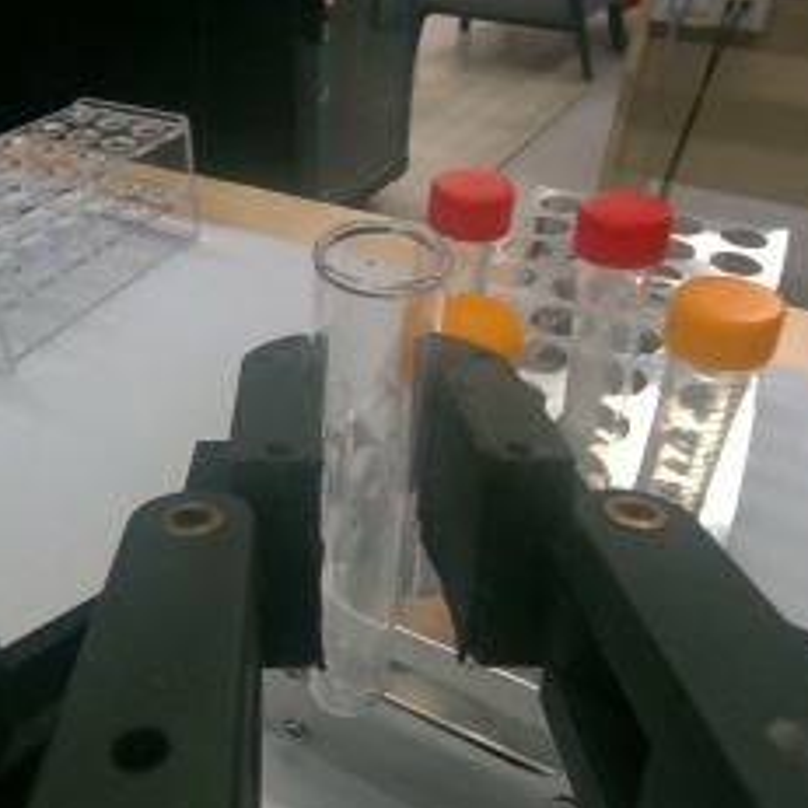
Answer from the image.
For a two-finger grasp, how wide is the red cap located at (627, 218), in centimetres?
Approximately 2.0 cm.

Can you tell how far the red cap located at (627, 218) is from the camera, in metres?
0.167 m from the camera.

